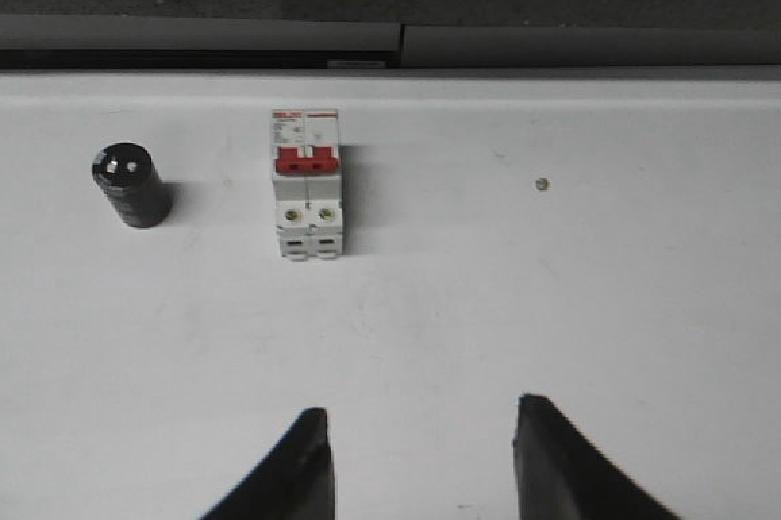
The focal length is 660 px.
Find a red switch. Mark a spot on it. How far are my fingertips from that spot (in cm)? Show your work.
Where the fingertips would meet: at (435, 454), depth ≈ 11.7 cm
Red switch: at (304, 184), depth ≈ 34.5 cm
Forward = object depth − fingertip depth = 34.5 − 11.7 = 22.8 cm
Right of the fingertips ≈ -6.2 cm
Down from the fingertips ≈ -7.7 cm
Total distance = √(forward² + right² + down²) = √(22.8² + (-6.2)² + (-7.7)²) = 24.9 cm
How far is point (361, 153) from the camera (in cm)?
42.7
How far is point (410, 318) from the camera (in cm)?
38.6
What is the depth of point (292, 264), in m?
0.391
